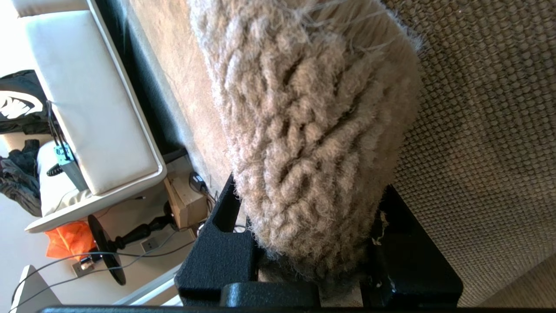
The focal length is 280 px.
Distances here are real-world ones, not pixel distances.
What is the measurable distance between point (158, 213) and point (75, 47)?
0.59 meters

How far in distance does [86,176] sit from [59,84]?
0.899 feet

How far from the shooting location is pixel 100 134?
80.0cm

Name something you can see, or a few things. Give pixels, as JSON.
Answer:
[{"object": "backing", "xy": [478, 130]}]

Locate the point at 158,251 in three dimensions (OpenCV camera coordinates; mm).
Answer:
(-430, 335, 1035)

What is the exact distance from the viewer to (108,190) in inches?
30.87

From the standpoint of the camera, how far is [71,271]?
3.128ft

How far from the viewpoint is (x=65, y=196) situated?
0.81 m

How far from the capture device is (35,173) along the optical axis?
3.136ft

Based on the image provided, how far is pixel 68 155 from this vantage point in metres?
0.79

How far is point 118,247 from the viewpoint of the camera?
3.211ft

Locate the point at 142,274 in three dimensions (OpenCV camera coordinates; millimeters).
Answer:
(-479, 411, 1013)

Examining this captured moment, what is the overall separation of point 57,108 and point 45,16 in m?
0.28

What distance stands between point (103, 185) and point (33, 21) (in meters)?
0.51

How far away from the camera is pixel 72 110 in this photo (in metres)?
0.79
